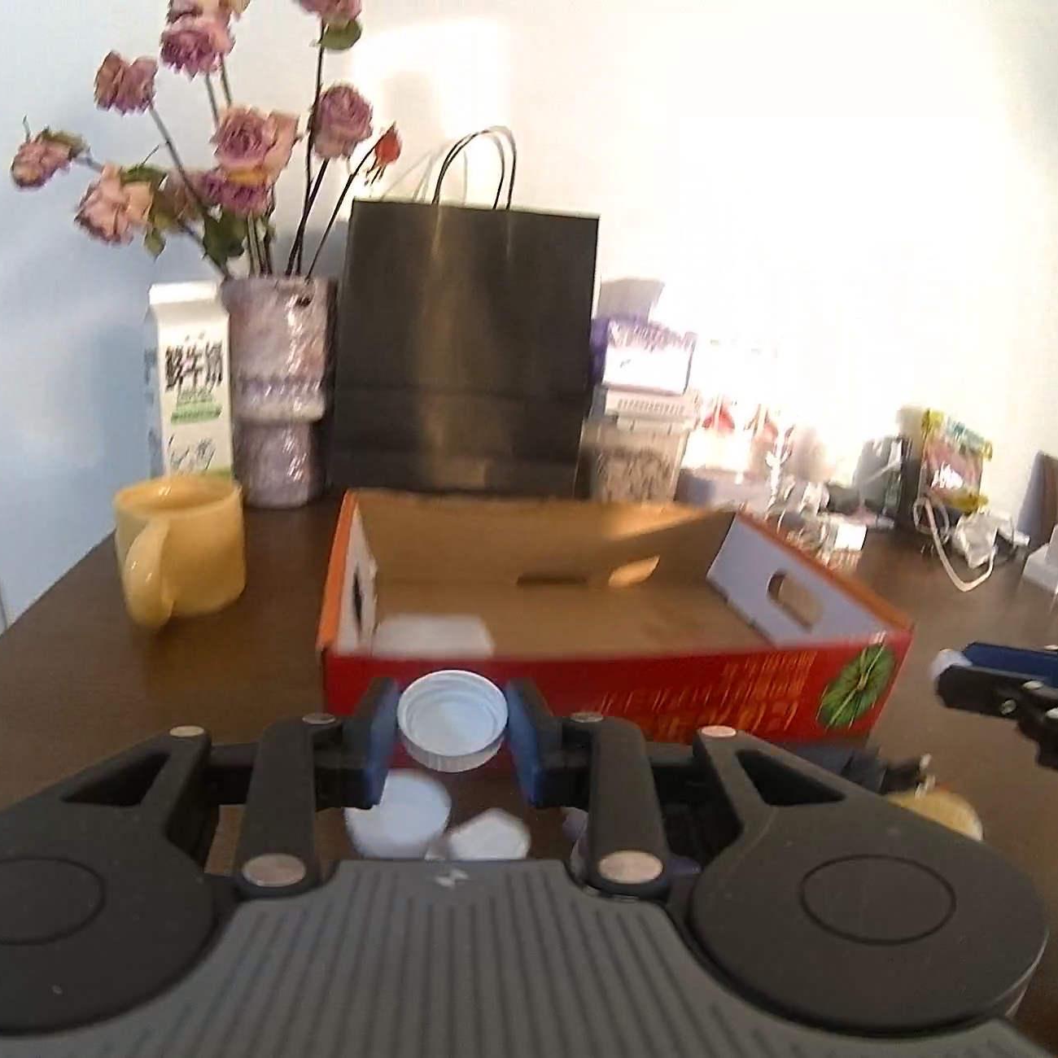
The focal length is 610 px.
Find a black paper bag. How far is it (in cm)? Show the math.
Position in the image: (463, 351)
Opposite edges: (334, 338), (592, 355)
Apparent size = sqrt((592 - 334)^2 + (355 - 338)^2) = 259 px
Actual size ≈ 26.0 cm
Depth = focal length * actual size / apparent size = 610 * 26.0 / 259 = 61.2 cm
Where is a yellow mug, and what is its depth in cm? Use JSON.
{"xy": [182, 548], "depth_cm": 37.2}
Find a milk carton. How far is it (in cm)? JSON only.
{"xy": [188, 383], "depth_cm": 51.9}
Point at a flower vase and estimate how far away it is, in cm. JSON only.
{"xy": [277, 391], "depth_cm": 57.5}
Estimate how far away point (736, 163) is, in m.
0.618
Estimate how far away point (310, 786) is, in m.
0.077
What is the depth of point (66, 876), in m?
0.049
